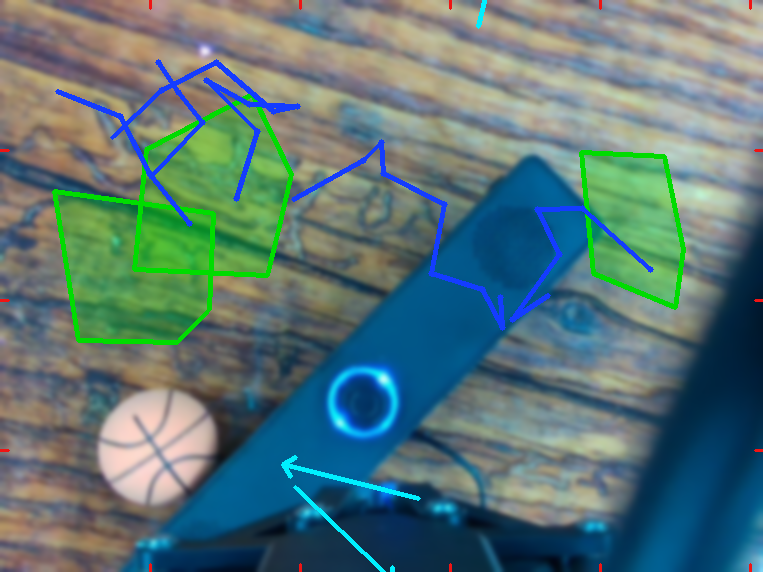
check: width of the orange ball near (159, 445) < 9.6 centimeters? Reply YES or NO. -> YES
